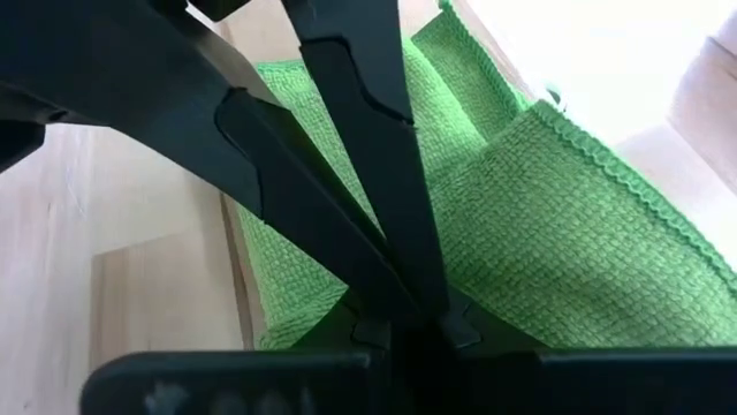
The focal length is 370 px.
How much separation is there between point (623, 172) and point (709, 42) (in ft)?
0.439

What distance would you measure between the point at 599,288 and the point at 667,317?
0.015 m

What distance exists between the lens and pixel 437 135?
12.6 cm

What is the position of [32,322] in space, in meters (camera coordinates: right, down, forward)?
(-0.104, 0.036, 0.116)

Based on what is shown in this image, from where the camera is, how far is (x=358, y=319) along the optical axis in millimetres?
67

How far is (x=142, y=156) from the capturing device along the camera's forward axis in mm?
146

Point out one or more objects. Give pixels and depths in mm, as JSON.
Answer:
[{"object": "towel", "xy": [495, 219], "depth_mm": 103}]

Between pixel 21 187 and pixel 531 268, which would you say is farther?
pixel 21 187

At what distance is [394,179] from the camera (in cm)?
6.4

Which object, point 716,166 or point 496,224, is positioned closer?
point 496,224

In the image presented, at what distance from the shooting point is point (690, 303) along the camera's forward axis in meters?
0.088

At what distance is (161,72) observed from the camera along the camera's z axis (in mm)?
50

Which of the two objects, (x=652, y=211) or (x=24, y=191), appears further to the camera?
(x=24, y=191)

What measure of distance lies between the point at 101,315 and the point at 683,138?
0.718 feet

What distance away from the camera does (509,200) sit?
0.104 meters

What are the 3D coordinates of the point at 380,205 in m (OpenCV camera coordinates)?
(0.002, 0.000, 0.066)

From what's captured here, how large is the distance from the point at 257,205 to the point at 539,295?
0.243ft

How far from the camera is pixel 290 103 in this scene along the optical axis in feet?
0.471
